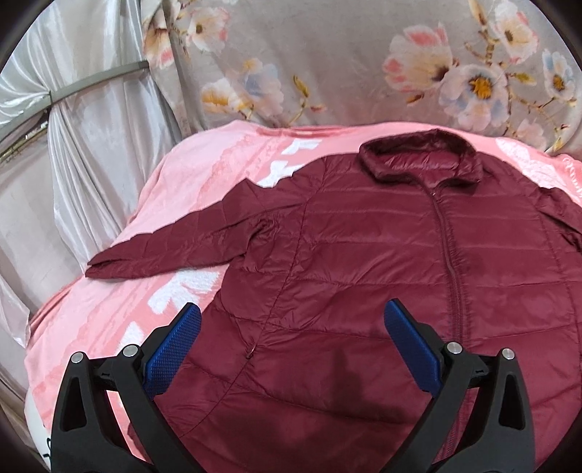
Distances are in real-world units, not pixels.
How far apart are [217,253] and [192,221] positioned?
0.129m

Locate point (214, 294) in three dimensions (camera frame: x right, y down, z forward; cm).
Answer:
(-9.3, 7.1, 25.8)

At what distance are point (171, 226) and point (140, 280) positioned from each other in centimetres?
13.6

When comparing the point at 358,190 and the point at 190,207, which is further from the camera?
the point at 190,207

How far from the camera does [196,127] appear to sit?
0.654 meters

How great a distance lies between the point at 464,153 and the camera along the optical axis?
299 mm

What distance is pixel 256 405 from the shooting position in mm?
132

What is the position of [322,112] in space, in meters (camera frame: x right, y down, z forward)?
(0.088, -0.339, 0.544)

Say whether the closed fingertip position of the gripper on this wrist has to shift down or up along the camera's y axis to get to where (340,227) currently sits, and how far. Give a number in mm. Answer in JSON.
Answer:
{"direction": "up", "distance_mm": 45}

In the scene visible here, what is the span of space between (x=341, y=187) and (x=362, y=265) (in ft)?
0.555

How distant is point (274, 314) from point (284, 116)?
1.877 ft

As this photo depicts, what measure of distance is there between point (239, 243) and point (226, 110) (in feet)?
1.744

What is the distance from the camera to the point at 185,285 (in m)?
0.281

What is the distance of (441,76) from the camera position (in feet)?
1.081

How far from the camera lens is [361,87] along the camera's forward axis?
439mm

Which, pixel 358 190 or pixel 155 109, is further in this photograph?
pixel 155 109

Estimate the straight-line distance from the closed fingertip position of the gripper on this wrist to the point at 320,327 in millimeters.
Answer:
69

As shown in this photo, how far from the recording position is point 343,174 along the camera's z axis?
14.79 inches

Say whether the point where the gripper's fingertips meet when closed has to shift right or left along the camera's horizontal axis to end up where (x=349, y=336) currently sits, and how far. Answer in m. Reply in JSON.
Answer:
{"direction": "right", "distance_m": 0.047}

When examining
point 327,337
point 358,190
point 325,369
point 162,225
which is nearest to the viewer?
point 325,369

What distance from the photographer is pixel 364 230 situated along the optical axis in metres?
0.260

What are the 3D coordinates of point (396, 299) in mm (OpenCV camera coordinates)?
(54, 32, 102)

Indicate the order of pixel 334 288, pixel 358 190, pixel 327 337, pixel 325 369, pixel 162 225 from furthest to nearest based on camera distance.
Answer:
pixel 162 225
pixel 358 190
pixel 334 288
pixel 327 337
pixel 325 369

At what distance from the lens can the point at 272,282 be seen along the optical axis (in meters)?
0.237

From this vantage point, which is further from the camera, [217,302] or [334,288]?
[217,302]

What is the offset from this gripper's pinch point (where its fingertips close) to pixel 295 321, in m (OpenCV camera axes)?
(0.005, 0.041, 0.061)

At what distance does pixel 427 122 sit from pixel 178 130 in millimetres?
749
